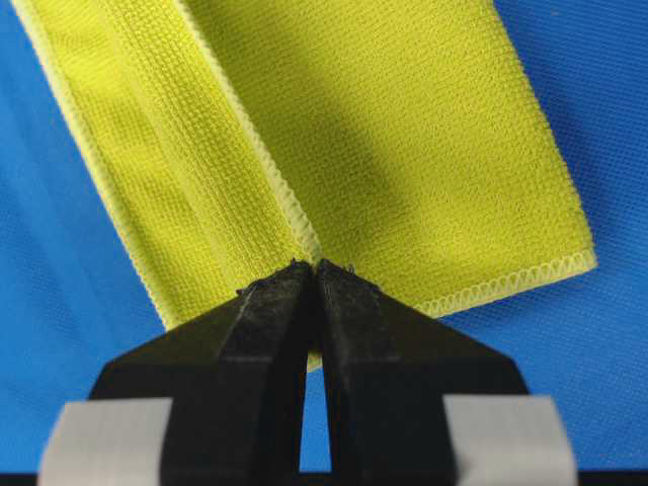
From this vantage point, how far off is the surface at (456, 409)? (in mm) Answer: 79 mm.
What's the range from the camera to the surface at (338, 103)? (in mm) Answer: 178 mm.
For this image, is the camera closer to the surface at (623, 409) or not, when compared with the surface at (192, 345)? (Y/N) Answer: N.
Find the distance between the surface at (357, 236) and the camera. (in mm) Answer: 176 mm.
